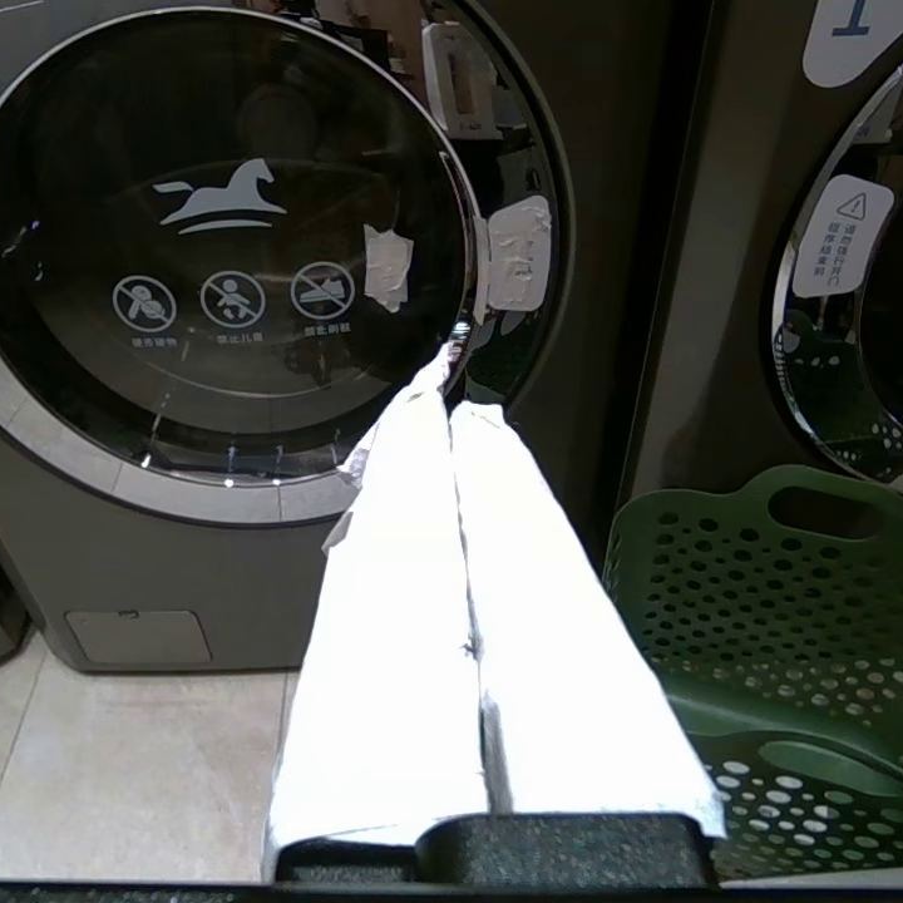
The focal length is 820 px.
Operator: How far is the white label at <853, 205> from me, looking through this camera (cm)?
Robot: 61.0 centimetres
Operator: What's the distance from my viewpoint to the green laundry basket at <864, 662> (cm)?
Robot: 86.9 centimetres
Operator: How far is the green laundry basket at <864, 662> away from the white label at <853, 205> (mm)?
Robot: 511 millimetres
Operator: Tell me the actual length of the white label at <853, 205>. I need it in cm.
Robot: 9.2 centimetres
